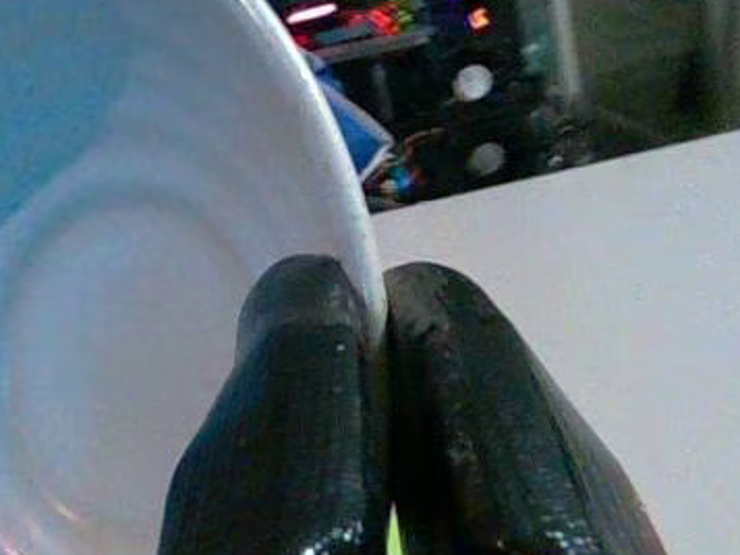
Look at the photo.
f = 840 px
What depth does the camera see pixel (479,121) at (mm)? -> ~1111 millimeters
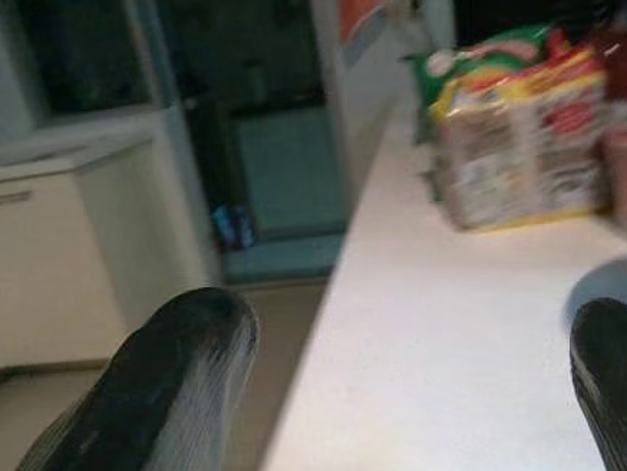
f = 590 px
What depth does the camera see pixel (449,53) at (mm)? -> ~599 millimeters
